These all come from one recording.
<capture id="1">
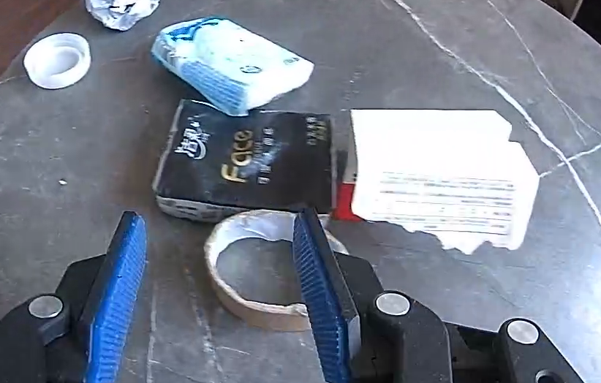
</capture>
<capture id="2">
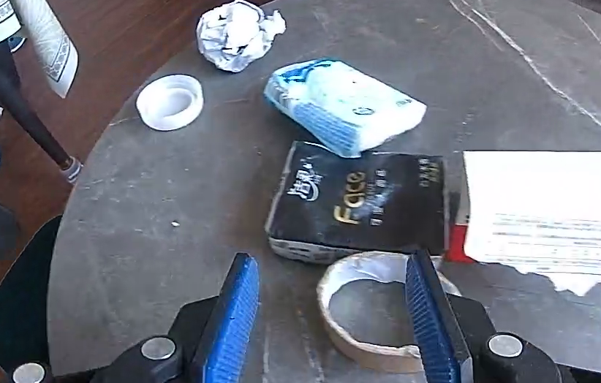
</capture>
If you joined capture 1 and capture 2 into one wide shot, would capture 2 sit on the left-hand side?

Yes

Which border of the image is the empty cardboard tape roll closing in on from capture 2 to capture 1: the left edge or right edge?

Left edge

